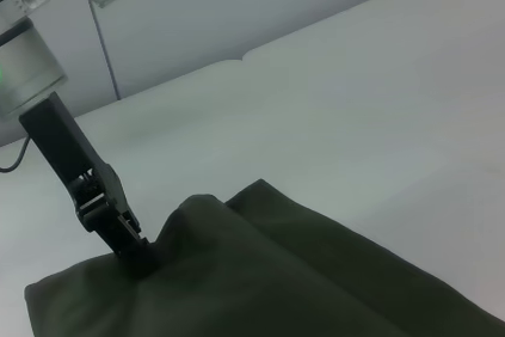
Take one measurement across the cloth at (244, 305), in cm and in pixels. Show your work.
Physical span ≈ 30.3 cm
Edges: (29, 305), (475, 305)
Span in pixels = 475 - 29 = 446 px
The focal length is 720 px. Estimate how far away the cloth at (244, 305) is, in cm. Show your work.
Depth = focal length * physical span / span in pixels = 720 * 30.3 / 446 = 48.9 cm
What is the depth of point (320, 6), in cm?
96.6
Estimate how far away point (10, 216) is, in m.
0.687
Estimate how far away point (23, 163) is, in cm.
79.0
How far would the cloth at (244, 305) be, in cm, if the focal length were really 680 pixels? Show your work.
Depth = focal length * physical span / span in pixels = 680 * 30.3 / 446 = 46.2 cm
